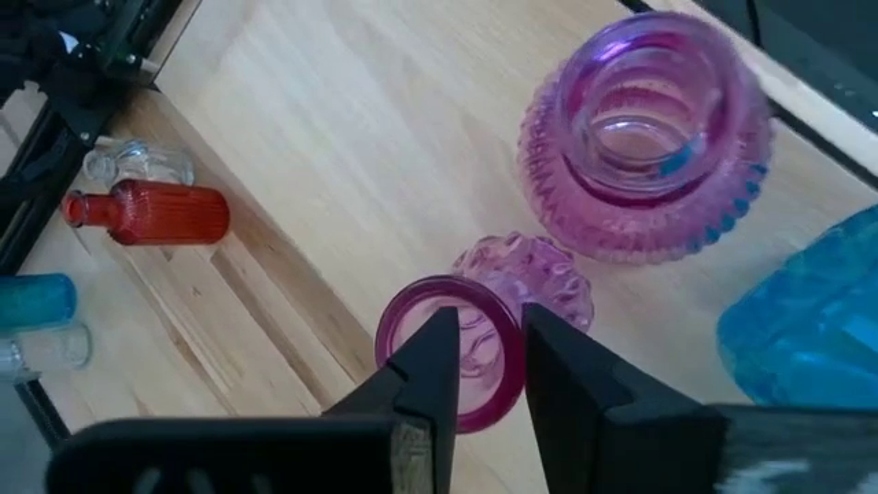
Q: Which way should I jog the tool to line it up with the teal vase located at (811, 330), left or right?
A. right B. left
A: A
